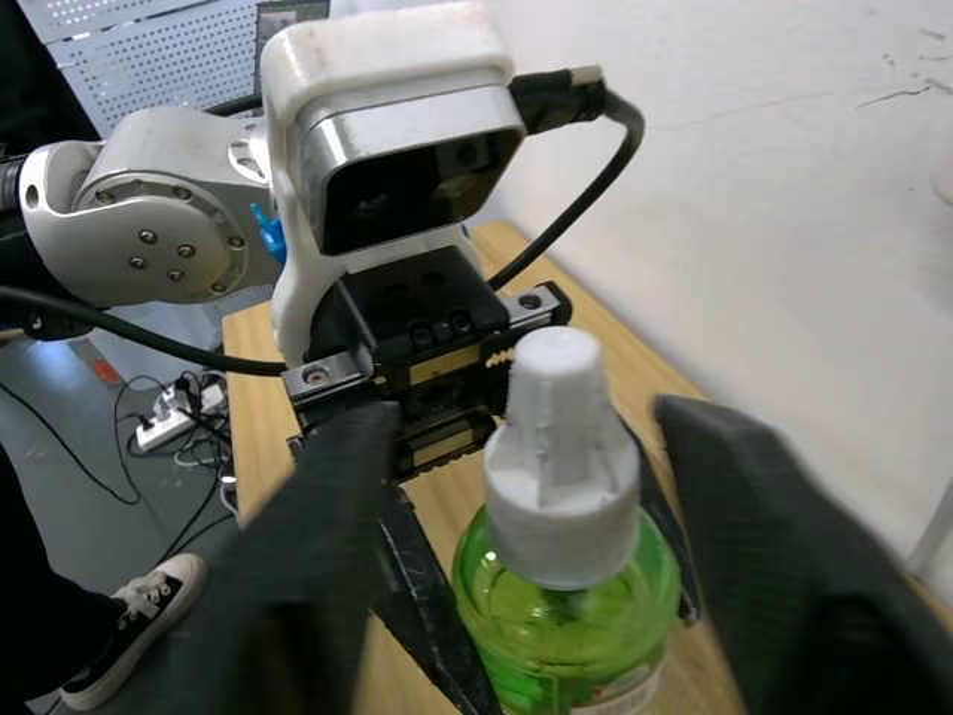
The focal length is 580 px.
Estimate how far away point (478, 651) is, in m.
0.10
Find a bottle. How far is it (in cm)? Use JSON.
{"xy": [563, 569], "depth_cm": 9.6}
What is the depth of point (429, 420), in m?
0.15
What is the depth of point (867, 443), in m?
0.28
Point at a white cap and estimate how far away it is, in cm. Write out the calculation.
Pixel: (560, 462)
Opposite edges: (484, 458), (638, 458)
Span in pixels = 638 - 484 = 154 px
True span: about 2.5 cm
Distance = focal length * true span / span in pixels = 580 * 2.5 / 154 = 9.4 cm
